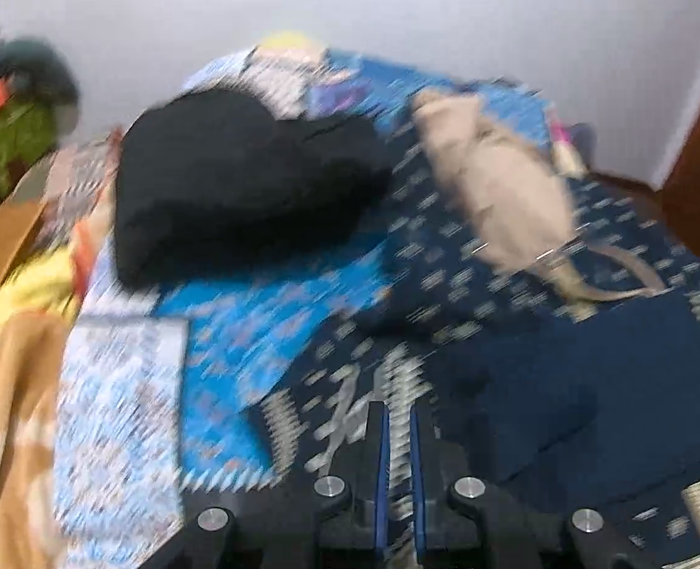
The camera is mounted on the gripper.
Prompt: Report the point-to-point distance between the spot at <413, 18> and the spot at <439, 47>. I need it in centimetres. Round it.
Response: 16 cm

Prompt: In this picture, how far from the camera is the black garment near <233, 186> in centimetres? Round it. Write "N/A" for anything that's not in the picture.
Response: 27 cm

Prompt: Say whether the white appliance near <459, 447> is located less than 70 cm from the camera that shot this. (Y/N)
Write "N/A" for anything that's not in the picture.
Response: N/A

